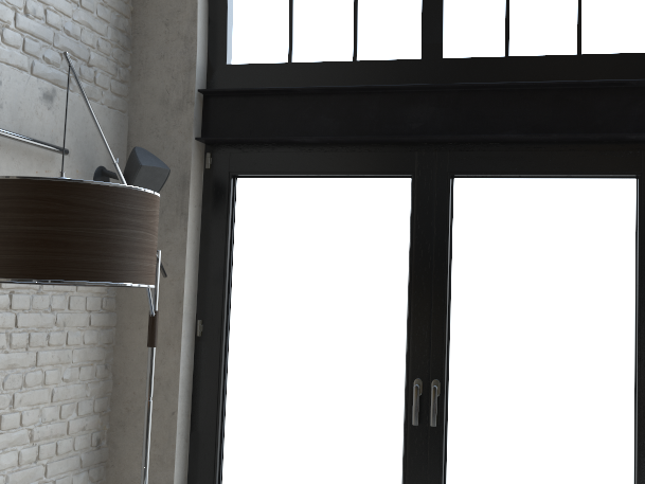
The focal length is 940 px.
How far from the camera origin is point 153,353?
4062 millimetres

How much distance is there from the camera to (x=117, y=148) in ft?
14.7

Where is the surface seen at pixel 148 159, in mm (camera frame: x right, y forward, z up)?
(-766, 4200, 367)

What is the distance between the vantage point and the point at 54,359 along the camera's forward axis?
403 centimetres

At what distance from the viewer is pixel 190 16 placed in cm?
451

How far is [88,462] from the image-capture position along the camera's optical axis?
14.1ft

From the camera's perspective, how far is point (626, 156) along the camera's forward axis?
4.02 meters

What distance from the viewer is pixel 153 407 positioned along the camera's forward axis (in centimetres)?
443

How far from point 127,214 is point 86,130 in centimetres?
177

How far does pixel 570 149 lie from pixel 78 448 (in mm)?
2542

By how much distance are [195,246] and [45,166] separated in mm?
873

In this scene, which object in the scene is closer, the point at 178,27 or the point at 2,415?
the point at 2,415

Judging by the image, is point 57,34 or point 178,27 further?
point 178,27

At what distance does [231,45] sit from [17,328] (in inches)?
68.5

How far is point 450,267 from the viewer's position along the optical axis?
423cm

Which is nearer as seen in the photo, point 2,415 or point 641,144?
point 2,415

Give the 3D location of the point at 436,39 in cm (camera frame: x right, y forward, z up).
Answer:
(53, 429, 94)

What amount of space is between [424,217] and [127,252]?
6.41ft

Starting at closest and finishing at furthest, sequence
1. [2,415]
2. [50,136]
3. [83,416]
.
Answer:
[2,415] → [50,136] → [83,416]

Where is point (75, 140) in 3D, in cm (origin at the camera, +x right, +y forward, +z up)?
(-107, 414, 44)

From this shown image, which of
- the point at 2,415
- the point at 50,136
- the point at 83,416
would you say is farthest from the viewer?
the point at 83,416

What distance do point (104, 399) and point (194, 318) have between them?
549 mm

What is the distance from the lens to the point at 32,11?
3815mm
